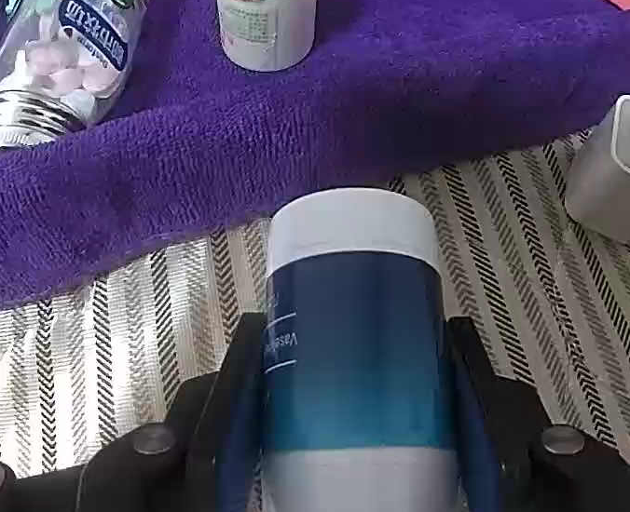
### Between the candy bottle near (67,34) and the blue-and-white tube near (356,379), how far is it? Tell me briefly.
~0.102 meters

### Which one is farther, camera-wise: the blue-and-white tube near (356,379) or the candy bottle near (67,34)? Answer in a sentence.
My answer is the candy bottle.

### What depth does the camera see the purple towel near (365,81) at? Answer in a sentence.
It's about 0.118 meters away.

### Find the depth of the surface at (56,243). Tell me briefly.
About 0.117 meters from the camera.

### How much further from the camera does the surface at (103,55) appear to be than the surface at (569,503)? Tell me briefly.
Around 0.066 meters, I think.

